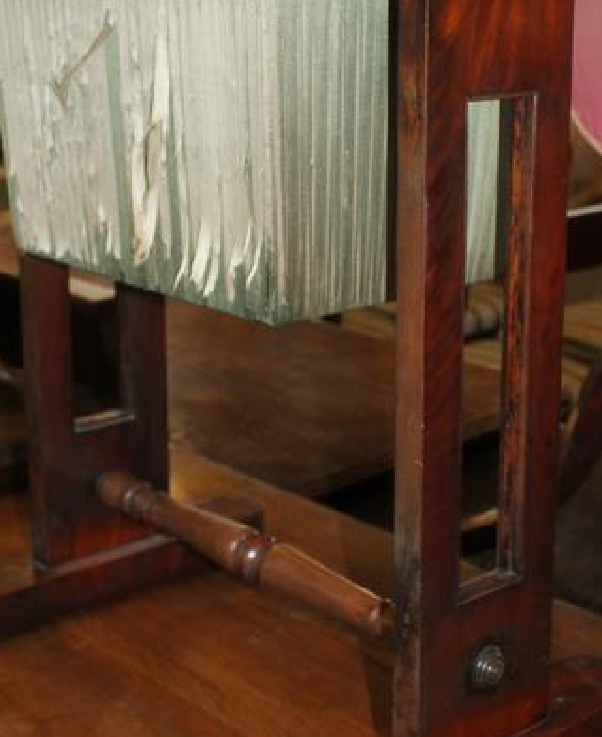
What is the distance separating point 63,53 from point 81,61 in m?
0.03

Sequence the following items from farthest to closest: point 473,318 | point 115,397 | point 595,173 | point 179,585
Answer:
point 595,173 > point 473,318 > point 115,397 > point 179,585

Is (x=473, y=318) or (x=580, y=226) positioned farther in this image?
(x=473, y=318)

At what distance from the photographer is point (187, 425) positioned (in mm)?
2113

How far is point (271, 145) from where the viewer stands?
3.27 ft

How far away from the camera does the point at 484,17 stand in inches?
37.0

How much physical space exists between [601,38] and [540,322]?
520mm

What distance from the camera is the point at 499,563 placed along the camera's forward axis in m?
1.09

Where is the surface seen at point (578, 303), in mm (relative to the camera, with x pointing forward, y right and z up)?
(3763, 712, 167)

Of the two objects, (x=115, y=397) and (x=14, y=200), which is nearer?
(x=14, y=200)

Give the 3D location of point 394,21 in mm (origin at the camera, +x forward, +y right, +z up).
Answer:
(1039, 67, 249)

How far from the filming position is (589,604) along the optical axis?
165 cm

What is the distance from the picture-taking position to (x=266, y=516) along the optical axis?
1677 mm

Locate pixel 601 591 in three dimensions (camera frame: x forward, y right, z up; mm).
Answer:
(1674, 339, -251)

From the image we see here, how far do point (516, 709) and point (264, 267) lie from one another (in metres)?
0.38

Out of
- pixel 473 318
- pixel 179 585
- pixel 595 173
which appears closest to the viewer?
pixel 179 585

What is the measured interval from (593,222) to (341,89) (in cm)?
153

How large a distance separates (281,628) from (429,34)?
0.68 meters

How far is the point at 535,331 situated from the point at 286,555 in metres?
0.31

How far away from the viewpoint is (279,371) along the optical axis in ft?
7.83

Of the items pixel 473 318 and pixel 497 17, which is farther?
pixel 473 318

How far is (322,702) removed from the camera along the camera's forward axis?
127 cm

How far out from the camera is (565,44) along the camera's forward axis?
1.00m
